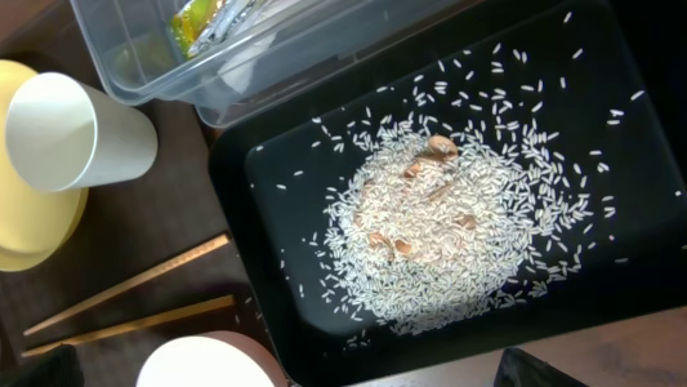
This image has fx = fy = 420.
Prompt: Would a gripper nudging the black tray near [641, 44] straight to the image's closest side edge push it right or left?
Response: right

Prompt: In a selfie-style mirrored version of this photo, is the black tray near [641, 44] on the left side?
Response: yes

